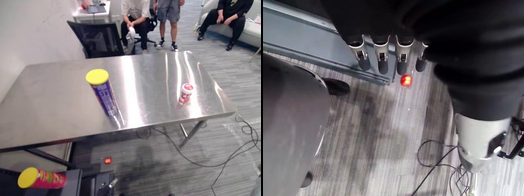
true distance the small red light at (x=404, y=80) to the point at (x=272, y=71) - 0.517 m
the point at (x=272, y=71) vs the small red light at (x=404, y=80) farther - the small red light at (x=404, y=80)
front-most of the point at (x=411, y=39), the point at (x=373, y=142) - the point at (x=411, y=39)
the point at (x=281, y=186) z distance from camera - 0.134 m
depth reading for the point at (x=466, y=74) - 0.064 m
